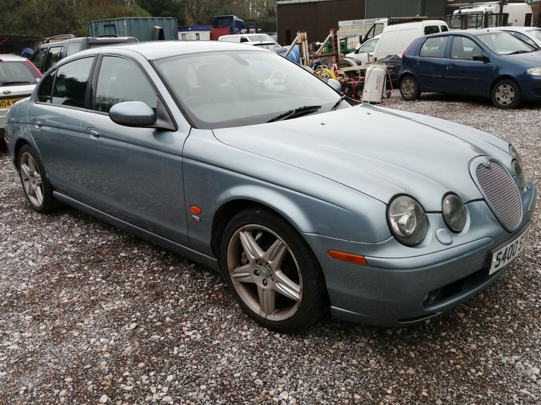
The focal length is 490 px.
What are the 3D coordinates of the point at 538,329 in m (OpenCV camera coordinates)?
(1.47, 0.70, 2.68)

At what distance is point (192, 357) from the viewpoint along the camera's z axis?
2621 mm

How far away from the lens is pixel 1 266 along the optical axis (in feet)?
12.8

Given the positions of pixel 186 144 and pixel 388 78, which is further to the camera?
pixel 388 78

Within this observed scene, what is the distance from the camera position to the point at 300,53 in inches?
543

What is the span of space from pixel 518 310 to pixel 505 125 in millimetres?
6423

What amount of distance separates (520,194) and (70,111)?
3432 mm

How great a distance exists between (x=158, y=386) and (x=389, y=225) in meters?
1.38

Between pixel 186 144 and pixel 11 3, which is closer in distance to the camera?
pixel 186 144

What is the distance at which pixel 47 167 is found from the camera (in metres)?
4.50

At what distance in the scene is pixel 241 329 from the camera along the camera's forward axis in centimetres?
284

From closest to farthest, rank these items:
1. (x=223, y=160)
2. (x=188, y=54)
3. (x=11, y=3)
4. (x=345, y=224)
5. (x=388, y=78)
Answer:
(x=345, y=224) → (x=223, y=160) → (x=188, y=54) → (x=388, y=78) → (x=11, y=3)

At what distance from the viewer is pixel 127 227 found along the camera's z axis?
3732mm

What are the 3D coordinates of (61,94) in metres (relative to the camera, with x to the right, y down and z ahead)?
(-1.87, -0.97, 4.36)

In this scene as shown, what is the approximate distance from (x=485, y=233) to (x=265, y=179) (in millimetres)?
1130

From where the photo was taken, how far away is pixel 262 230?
2.63 meters

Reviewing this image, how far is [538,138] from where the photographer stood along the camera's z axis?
291 inches

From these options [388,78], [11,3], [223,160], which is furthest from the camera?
[11,3]

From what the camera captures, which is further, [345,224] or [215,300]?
[215,300]

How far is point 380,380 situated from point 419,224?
0.79m

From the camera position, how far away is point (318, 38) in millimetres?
33250

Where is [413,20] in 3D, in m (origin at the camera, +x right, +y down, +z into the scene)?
(5.41, -6.88, 18.44)

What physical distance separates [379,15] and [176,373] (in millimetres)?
32294
